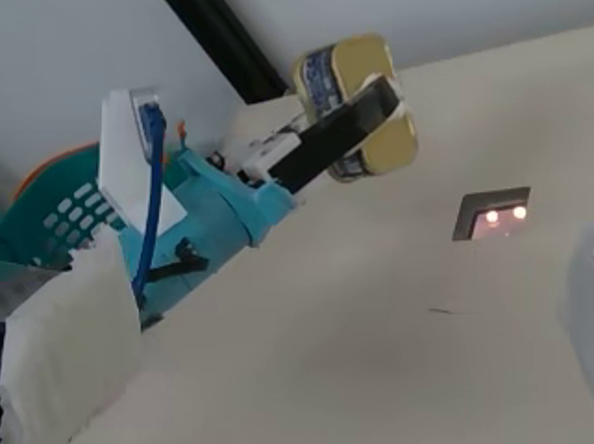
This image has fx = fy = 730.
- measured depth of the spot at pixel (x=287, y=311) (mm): 658
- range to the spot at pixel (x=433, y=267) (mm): 591
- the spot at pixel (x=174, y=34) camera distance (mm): 968
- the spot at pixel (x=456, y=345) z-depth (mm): 526
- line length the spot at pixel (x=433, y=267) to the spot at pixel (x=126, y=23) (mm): 590
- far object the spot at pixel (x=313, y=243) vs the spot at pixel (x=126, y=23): spot at pixel (x=126, y=23)
